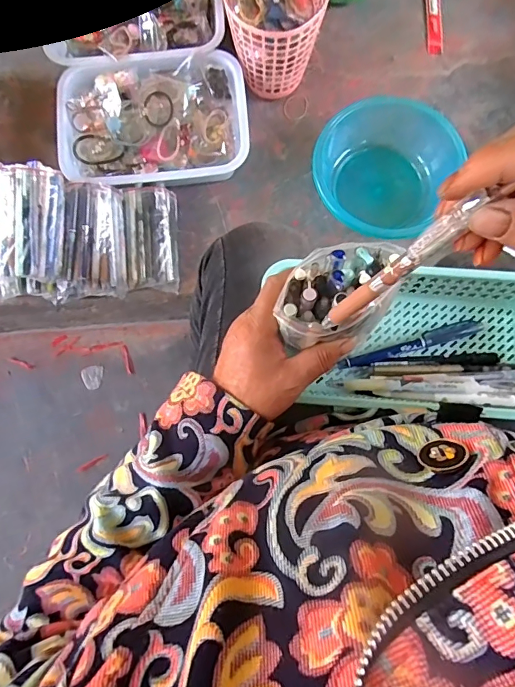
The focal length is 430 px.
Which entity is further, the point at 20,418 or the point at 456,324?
the point at 20,418

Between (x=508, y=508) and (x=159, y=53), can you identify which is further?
(x=159, y=53)

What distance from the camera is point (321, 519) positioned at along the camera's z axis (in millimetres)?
199

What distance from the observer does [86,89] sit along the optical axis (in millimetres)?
682

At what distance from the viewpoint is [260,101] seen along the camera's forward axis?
2.485 ft

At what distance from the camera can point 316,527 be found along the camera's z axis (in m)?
0.196

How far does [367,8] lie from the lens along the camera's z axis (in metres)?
0.777

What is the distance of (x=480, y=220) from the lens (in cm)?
17.7

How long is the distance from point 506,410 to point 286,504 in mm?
257

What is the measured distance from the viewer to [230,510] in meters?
0.218

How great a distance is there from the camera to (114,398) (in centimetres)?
84.9

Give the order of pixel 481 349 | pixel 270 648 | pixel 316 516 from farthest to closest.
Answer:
pixel 481 349 > pixel 316 516 > pixel 270 648

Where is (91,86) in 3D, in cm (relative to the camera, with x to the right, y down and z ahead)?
(-26.2, -40.6, 68.3)

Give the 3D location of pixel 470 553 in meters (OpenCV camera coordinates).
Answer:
(0.064, 0.063, 0.130)

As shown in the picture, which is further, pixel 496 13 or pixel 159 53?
pixel 496 13

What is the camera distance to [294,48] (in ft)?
2.075

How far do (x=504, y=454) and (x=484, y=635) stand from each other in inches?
4.27

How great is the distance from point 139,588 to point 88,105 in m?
0.721

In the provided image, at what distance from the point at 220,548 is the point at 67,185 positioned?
1.926ft

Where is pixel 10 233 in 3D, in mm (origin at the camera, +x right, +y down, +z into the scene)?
(-332, -148, 582)

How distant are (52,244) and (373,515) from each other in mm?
576

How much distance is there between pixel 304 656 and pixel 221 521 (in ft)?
0.233

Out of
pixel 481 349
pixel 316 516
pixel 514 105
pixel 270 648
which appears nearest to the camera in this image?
pixel 270 648
